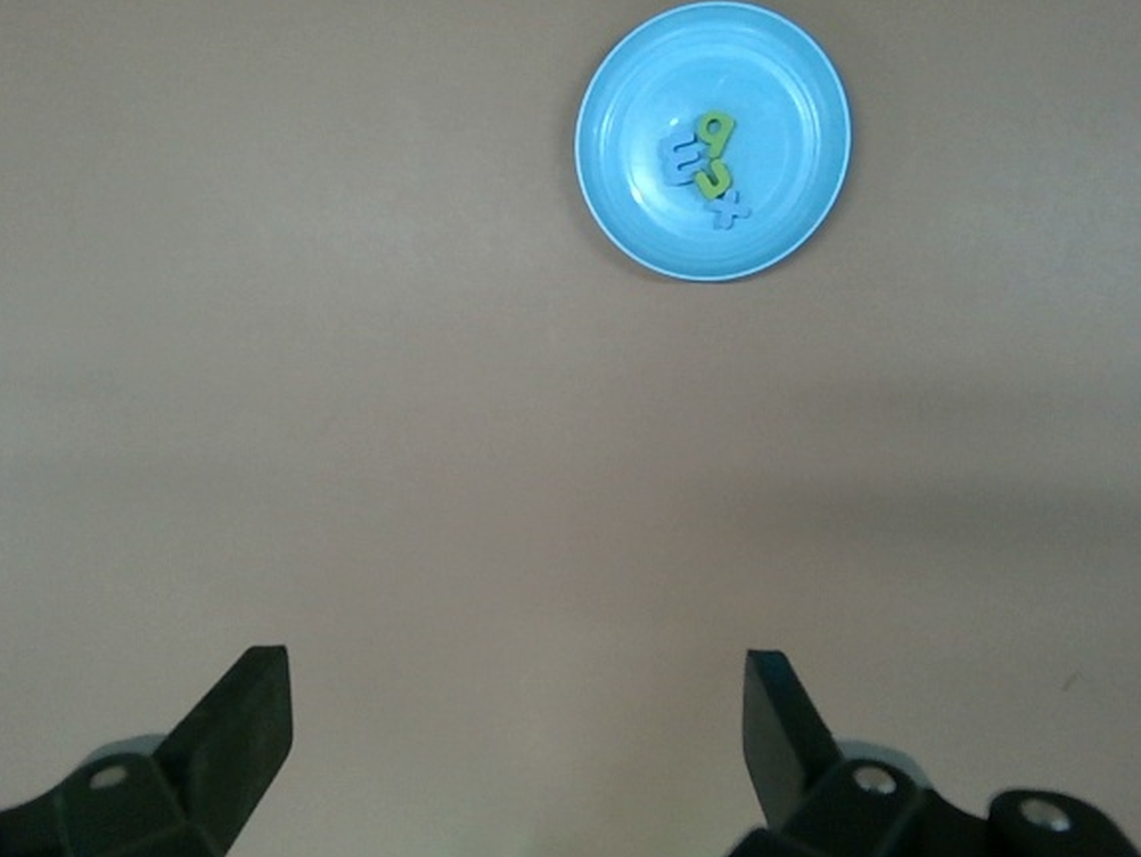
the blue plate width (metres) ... 0.199
